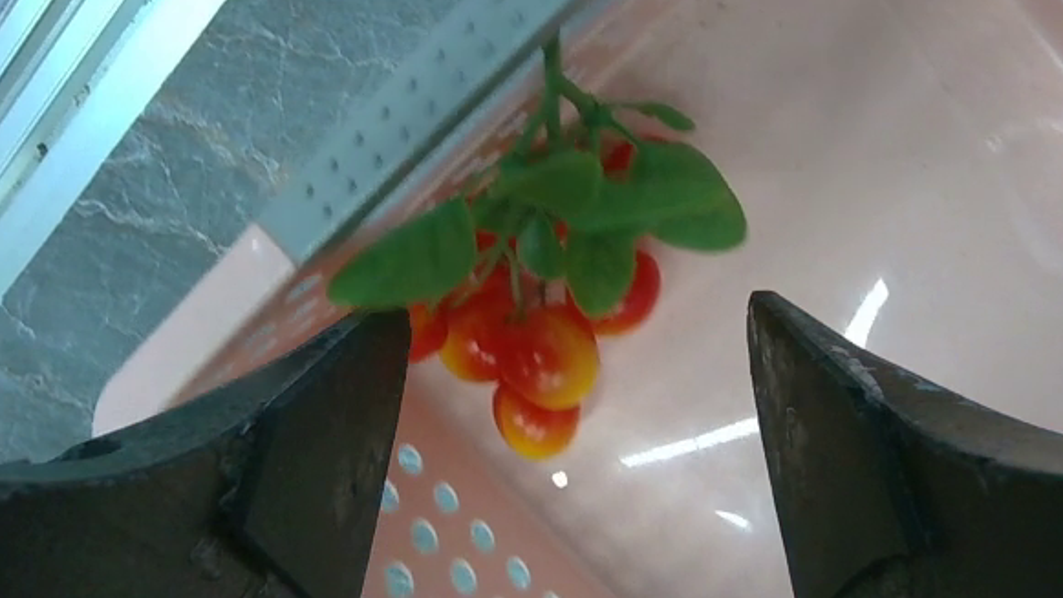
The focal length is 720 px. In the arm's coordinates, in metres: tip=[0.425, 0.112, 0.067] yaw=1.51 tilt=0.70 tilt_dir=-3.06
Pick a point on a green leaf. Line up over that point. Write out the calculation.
Green leaf: pixel (425, 255)
Where the gripper would land: (578, 298)
Error right in the picture ~ -0.024 m
Error up in the picture ~ 0.017 m
Picture right, in the arm's axes = (cos(yaw), sin(yaw)) = (cos(1.51), sin(1.51)) = (0.061, 0.998)
Picture up, in the arm's axes = (-sin(yaw), cos(yaw)) = (-0.998, 0.061)
Move = error right * picture right + error up * picture up = -0.024 * (0.061, 0.998) + 0.017 * (-0.998, 0.061) = (-0.018, -0.023) m
Target = tip + move = (0.425, 0.112) + (-0.018, -0.023) = (0.407, 0.089) m
Distance to move = sqrt((-0.018)**2 + (-0.023)**2) = 0.029 m
Lined up before moving (within 0.02 m)? 0.029 >= 0.02, so no
